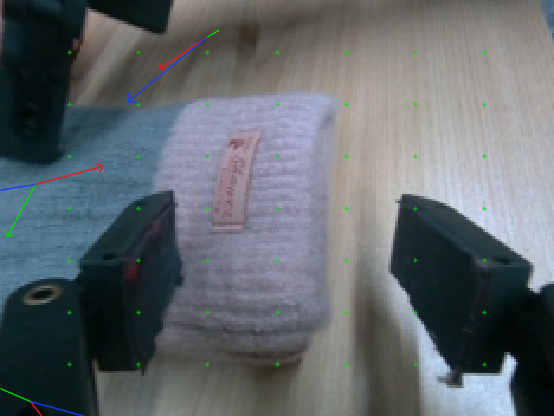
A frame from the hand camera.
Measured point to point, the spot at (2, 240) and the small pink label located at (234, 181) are 8.8 cm apart.
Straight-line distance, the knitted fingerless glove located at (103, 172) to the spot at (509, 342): 13.2 cm.
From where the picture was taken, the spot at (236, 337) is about 10.3 cm away.
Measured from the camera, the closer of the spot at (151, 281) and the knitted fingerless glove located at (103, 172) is the spot at (151, 281).
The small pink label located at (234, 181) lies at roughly 11.9 cm from the camera.
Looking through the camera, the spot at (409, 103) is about 16.0 cm away.
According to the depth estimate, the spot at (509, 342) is 7.0 cm from the camera.
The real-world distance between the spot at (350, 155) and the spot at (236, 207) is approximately 5.7 cm.
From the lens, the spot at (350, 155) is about 14.9 cm away.
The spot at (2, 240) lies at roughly 12.8 cm from the camera.
